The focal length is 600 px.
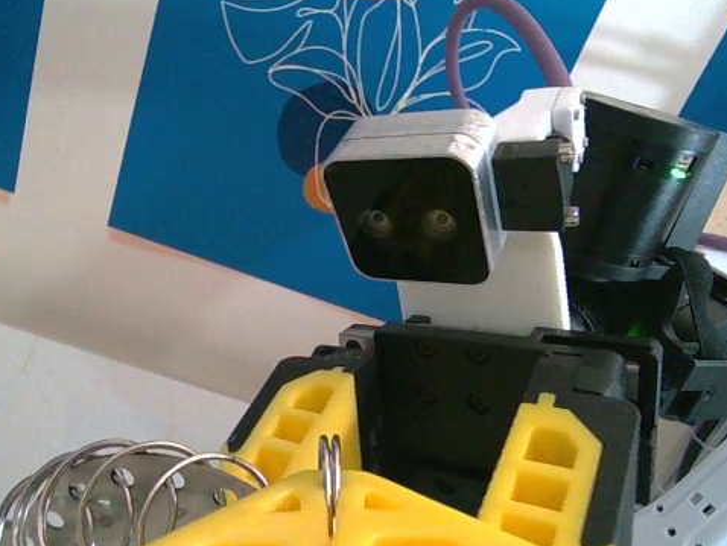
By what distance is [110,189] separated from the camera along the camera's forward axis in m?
0.657

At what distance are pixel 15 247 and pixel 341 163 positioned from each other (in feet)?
2.187

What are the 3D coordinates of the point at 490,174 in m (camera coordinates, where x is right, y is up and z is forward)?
(0.030, 0.024, 0.147)

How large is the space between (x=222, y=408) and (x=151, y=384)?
84 millimetres

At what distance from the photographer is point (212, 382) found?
0.751m

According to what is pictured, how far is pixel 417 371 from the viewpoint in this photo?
7.11 inches

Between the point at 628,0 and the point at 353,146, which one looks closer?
the point at 353,146

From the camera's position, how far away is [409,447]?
0.624 feet

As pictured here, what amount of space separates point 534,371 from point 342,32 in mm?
525

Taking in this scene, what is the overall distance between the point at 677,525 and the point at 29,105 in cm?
70.9

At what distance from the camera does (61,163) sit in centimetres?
64.5

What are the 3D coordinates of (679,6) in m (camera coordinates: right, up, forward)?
(0.307, 0.260, 0.602)

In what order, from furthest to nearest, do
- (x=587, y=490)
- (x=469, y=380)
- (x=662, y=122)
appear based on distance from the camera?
(x=662, y=122)
(x=469, y=380)
(x=587, y=490)

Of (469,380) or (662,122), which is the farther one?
(662,122)

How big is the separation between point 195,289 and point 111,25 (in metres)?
0.299

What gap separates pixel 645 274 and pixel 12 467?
1.666 ft

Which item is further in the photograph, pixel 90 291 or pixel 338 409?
pixel 90 291

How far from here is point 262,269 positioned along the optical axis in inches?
27.41

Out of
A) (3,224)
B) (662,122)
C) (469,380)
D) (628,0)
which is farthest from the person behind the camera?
(3,224)

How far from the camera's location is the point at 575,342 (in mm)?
172

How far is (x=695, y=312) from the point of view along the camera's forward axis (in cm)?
24.7

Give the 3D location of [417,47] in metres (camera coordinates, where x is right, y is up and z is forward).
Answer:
(0.054, 0.227, 0.610)

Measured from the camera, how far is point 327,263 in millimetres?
694
